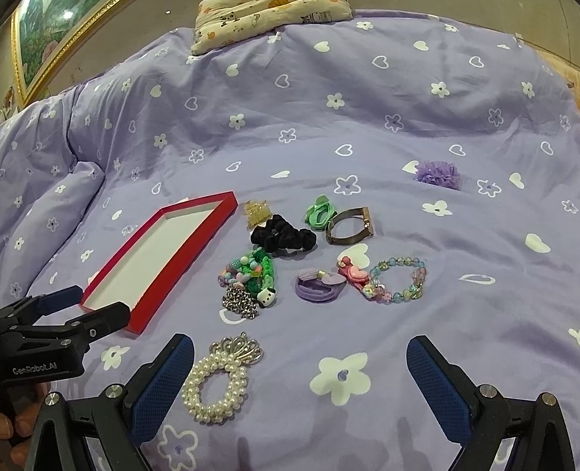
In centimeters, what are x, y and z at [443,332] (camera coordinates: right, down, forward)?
(11.9, 7.3, 16.4)

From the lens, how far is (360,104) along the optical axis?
51.4cm

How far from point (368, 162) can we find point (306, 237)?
9.69 inches

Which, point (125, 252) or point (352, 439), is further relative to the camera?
point (125, 252)

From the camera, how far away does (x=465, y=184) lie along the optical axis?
339 mm

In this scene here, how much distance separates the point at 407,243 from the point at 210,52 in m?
0.695

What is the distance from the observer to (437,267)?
23.5 centimetres

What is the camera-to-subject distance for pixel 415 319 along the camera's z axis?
18.1 cm

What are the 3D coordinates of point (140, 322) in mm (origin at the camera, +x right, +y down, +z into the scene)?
(-176, 97, 253)

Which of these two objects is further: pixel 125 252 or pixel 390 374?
pixel 125 252

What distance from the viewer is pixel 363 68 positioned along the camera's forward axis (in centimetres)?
47.8

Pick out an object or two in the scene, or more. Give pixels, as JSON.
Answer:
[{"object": "pearl bracelet", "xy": [213, 389]}]

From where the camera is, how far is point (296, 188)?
1.413 ft

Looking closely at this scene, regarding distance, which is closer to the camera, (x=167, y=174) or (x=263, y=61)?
(x=263, y=61)

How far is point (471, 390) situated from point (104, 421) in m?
0.116

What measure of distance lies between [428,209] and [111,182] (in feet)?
3.007

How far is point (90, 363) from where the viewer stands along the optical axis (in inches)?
8.21

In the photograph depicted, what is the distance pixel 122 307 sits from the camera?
150mm
